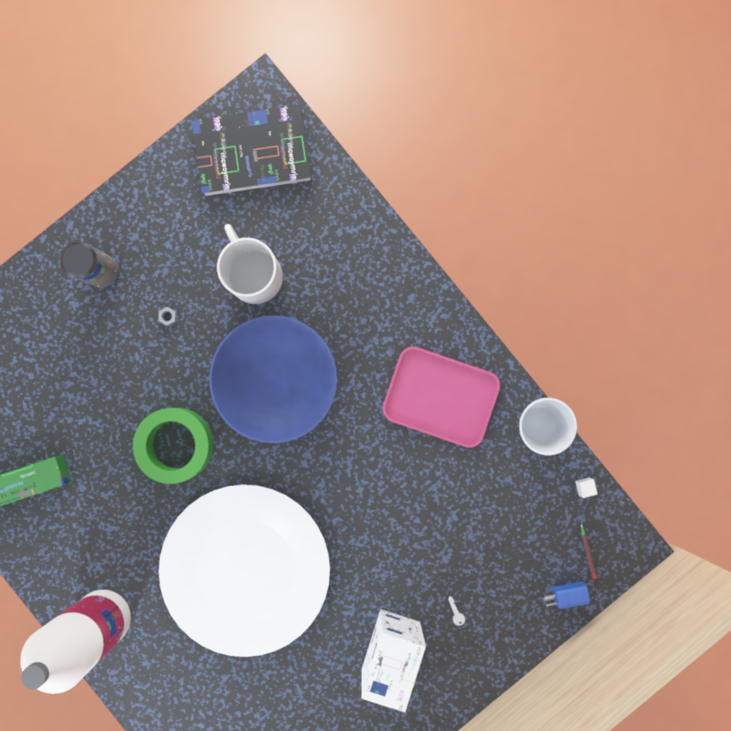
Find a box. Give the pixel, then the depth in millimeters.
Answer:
[392,661], 1328 millimeters

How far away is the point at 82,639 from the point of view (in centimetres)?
124.6

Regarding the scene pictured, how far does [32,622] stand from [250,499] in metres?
0.918

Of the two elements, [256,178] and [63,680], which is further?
[256,178]

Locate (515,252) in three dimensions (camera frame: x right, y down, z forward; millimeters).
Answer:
(340, -256, 2118)

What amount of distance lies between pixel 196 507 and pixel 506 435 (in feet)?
1.641

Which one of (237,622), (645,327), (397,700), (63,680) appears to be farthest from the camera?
(645,327)

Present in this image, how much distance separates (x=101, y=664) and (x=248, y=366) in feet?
1.711

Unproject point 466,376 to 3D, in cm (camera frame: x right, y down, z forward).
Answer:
(16.0, 1.8, 148.2)

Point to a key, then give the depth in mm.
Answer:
(457,615), 1470 mm

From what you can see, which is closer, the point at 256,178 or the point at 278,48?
the point at 256,178

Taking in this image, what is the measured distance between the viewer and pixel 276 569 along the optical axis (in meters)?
1.471

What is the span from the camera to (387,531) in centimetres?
147.7

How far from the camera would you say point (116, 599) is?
57.02 inches

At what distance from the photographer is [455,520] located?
147.8 cm

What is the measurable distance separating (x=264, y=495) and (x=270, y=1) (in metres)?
1.236

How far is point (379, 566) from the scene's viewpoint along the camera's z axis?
1.476m

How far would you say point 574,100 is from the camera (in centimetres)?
212.9

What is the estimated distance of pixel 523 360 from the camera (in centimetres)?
211.1
